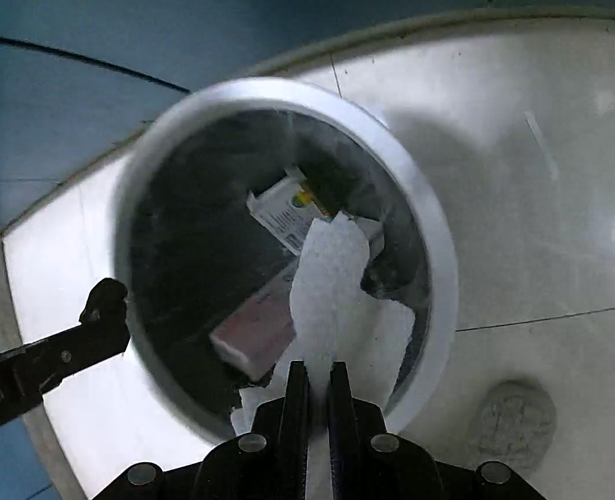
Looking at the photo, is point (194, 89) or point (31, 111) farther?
point (194, 89)

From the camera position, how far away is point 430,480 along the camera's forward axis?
5.7cm

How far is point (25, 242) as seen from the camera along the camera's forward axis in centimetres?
76.1

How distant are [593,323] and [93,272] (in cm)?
83.2

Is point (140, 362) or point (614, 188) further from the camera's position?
point (614, 188)

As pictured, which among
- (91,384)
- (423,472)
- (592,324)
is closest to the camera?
(423,472)

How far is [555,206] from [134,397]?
780 millimetres

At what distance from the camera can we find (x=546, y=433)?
0.322 metres

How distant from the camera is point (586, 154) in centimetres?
31.2

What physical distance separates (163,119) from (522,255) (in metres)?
0.374

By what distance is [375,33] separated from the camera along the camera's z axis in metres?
0.350

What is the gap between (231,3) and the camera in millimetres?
246

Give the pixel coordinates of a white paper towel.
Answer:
(332, 282)

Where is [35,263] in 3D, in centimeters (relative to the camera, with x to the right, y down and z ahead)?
(-71.5, 1.6, 74.7)

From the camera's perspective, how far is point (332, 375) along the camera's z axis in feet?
0.355

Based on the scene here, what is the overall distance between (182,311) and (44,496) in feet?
3.920

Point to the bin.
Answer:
[436,247]

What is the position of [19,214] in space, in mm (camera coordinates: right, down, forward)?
(-711, -108, 677)

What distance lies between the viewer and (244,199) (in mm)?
318
